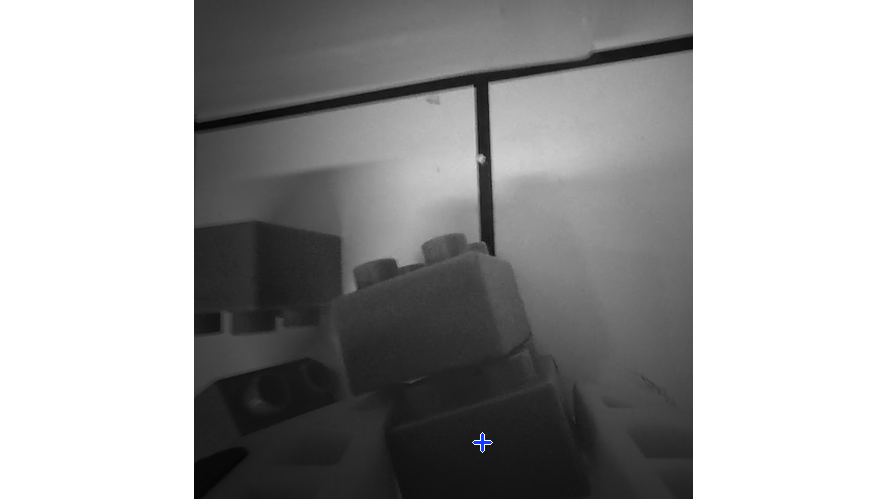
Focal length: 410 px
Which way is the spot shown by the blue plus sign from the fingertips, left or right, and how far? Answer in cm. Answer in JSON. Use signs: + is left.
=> {"left_cm": 0.2}
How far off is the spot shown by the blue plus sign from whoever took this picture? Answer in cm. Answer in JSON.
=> {"value_cm": 6.9}
